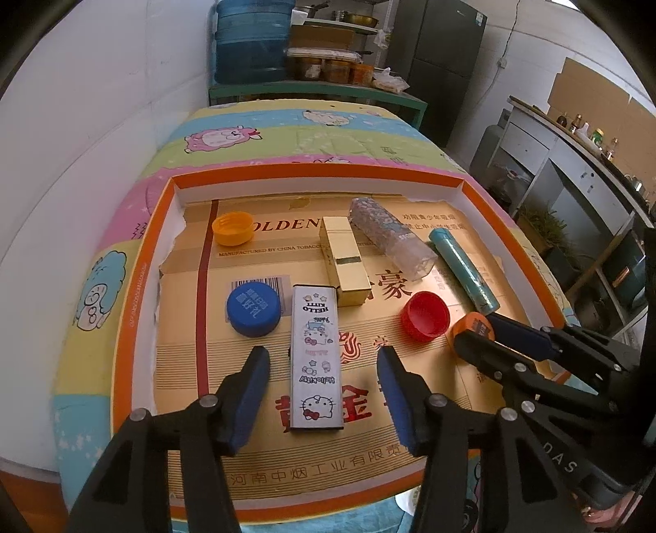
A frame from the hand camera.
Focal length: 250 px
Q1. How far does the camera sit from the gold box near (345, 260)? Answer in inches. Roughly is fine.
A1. 6

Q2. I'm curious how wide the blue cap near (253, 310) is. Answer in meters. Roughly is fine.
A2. 0.03

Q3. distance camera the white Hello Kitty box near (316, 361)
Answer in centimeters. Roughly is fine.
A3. 12

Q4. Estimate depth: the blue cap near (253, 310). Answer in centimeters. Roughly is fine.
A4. 13

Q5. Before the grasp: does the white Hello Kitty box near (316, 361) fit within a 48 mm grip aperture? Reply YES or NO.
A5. YES

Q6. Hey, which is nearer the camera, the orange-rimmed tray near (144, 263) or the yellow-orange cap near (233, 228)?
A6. orange-rimmed tray

